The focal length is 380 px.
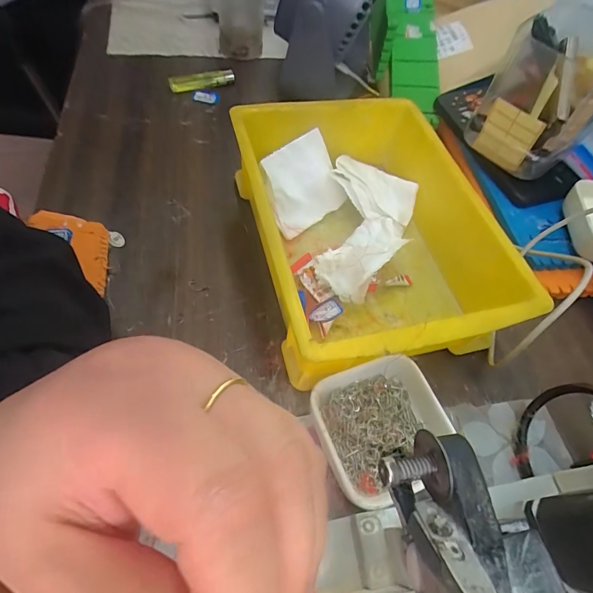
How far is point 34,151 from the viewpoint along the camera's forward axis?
2.544 ft

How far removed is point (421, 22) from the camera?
50.2 cm

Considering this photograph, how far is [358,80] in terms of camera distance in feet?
1.693

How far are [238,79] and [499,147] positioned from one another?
0.316 metres

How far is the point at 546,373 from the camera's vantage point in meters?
0.308

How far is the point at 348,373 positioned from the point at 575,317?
9.12 inches

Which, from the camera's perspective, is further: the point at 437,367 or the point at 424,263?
the point at 424,263

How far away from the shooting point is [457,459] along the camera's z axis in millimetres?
130

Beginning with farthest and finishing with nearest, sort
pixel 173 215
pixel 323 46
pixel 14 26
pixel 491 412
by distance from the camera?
1. pixel 14 26
2. pixel 323 46
3. pixel 173 215
4. pixel 491 412

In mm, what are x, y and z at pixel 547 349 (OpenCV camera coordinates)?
(209, 44, 315)

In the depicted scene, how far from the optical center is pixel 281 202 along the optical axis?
33.4cm

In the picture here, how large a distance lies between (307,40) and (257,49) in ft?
0.394

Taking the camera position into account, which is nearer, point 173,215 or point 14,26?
point 173,215

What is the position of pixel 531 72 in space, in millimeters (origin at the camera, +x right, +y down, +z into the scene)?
(228, -218, 368)

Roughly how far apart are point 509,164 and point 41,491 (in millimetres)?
436

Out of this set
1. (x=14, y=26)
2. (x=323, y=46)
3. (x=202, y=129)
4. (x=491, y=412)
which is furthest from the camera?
(x=14, y=26)

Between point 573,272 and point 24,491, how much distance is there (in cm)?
42.3

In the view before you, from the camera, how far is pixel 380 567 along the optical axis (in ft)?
0.659

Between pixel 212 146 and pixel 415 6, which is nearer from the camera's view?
pixel 212 146

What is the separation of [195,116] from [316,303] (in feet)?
0.924

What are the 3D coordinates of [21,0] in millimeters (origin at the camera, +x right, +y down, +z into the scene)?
(-397, -428, 545)

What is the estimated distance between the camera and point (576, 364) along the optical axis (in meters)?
0.318

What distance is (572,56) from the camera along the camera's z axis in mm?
325
